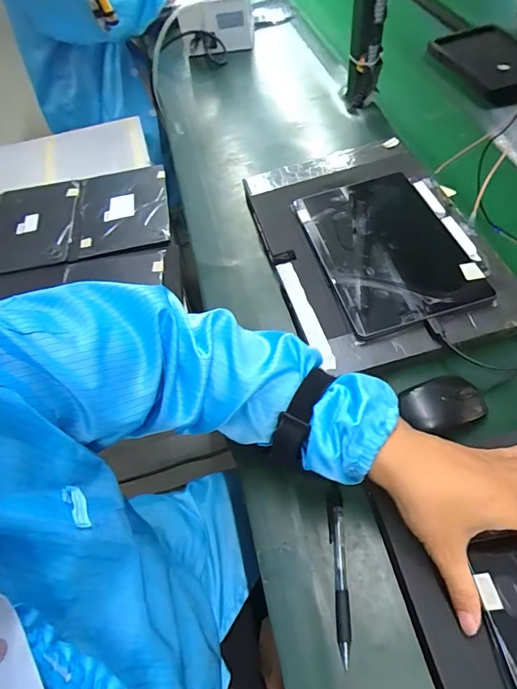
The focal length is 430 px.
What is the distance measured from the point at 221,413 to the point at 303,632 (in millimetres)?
197

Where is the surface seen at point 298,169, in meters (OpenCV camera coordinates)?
(0.062, -0.273, 0.668)

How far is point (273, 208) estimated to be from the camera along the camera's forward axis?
0.63 m

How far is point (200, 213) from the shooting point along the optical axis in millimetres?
674

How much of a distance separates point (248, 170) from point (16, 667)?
706 mm

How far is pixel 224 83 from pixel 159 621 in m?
0.96

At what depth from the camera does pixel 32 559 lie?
24.8 cm

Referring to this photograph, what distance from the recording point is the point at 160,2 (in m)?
0.97

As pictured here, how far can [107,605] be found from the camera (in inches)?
12.12

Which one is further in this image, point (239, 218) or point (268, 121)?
point (268, 121)

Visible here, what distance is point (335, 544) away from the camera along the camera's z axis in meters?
0.39

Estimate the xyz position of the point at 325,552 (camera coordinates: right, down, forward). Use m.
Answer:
(0.062, 0.191, 0.395)

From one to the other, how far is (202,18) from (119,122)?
30.9cm

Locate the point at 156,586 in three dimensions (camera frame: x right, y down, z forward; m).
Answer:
(-0.086, 0.204, 0.369)

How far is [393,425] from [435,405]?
0.382 ft

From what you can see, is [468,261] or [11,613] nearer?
[11,613]

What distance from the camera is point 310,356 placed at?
0.37 metres

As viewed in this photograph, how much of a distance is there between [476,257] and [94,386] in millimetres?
455

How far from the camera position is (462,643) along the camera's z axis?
318 millimetres

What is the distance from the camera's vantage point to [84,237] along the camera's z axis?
2.628 feet

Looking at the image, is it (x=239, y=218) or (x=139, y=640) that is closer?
(x=139, y=640)

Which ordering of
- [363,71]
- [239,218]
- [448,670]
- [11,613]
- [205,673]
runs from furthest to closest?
[363,71] → [239,218] → [205,673] → [448,670] → [11,613]

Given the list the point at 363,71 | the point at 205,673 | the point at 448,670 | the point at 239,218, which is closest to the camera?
the point at 448,670
